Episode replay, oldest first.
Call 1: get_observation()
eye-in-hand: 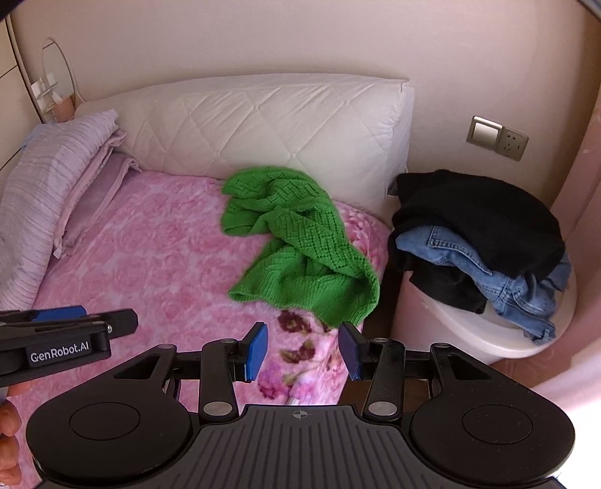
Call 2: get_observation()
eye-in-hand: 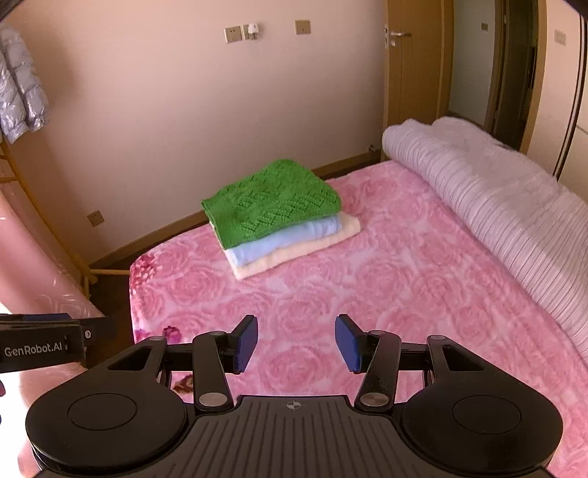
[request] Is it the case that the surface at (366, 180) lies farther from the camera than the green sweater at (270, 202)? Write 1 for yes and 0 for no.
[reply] 1
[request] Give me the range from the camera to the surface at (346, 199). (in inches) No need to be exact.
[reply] 31 inches
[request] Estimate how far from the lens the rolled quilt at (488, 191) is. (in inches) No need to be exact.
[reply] 23 inches
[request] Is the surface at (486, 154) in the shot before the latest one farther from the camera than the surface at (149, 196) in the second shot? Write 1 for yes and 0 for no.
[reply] 0
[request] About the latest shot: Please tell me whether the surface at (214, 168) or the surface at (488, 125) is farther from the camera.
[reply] The surface at (488, 125)
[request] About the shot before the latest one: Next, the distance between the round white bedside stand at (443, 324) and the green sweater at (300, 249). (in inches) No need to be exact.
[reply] 13 inches
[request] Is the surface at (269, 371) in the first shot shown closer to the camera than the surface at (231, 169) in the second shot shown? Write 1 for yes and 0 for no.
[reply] 1
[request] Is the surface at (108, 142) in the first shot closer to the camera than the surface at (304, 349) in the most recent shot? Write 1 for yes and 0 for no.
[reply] 0
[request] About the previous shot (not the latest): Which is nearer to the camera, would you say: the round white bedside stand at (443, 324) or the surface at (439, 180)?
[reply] The round white bedside stand at (443, 324)
